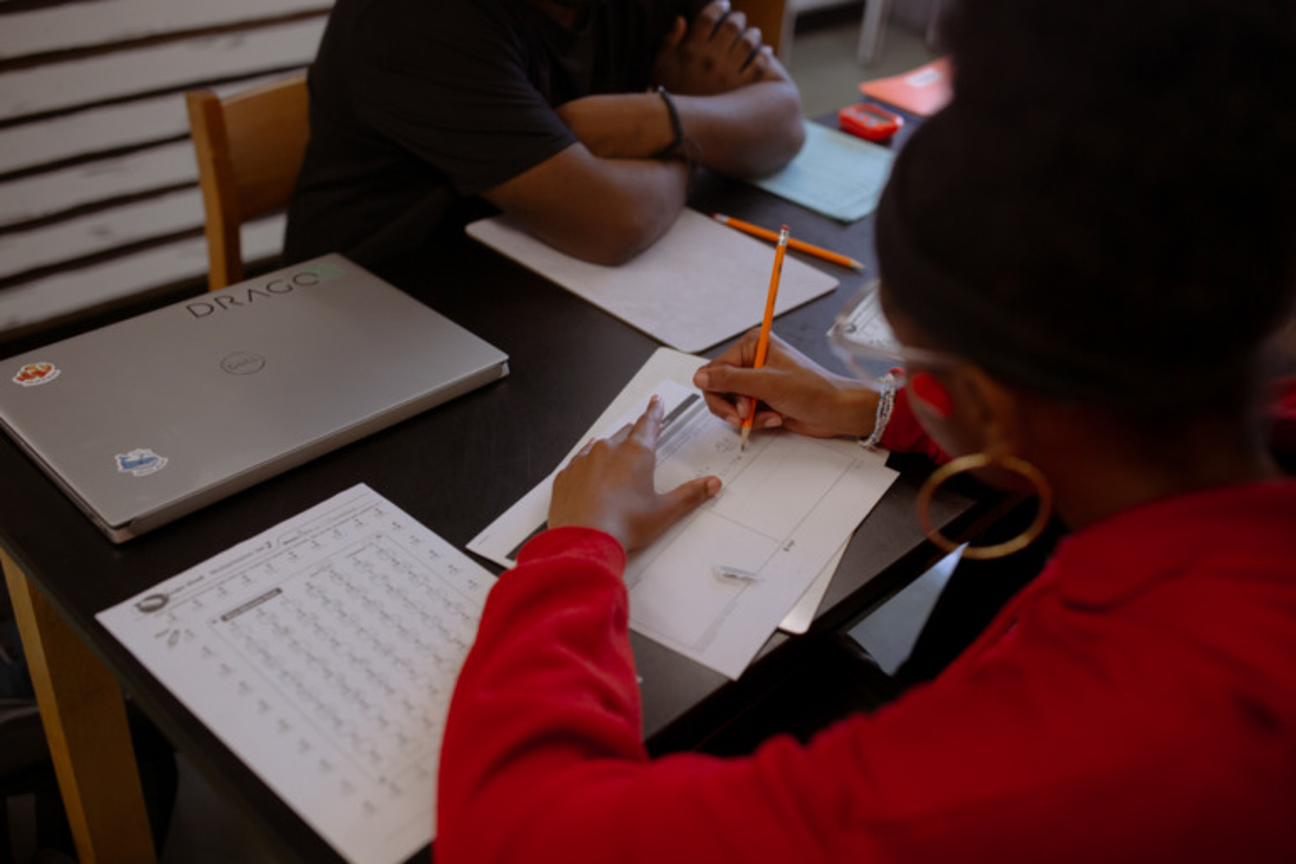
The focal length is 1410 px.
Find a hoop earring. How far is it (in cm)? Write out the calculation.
Location: (974, 466)
Edge pixels: (918, 505), (1051, 503)
Size in the image = √((1051 - 918)² + (505 - 503)²) = 133 px
Physical size ≈ 6.3 cm
Depth = focal length · physical size / size in the image = 1410 · 6.3 / 133 = 66.8 cm
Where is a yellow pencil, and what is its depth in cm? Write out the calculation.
Location: (767, 321)
Edge pixels: (743, 449), (785, 226)
Size in the image = √((785 - 743)² + (449 - 226)²) = 227 px
Physical size ≈ 14.7 cm
Depth = focal length · physical size / size in the image = 1410 · 14.7 / 227 = 91.3 cm
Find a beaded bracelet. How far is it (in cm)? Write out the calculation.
Location: (881, 410)
Edge pixels: (871, 447), (893, 374)
Size in the image = √((893 - 871)² + (447 - 374)²) = 76 px
Physical size ≈ 4.8 cm
Depth = focal length · physical size / size in the image = 1410 · 4.8 / 76 = 89.1 cm
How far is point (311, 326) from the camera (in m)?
0.942
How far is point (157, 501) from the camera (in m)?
0.794
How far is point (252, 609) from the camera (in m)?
0.761
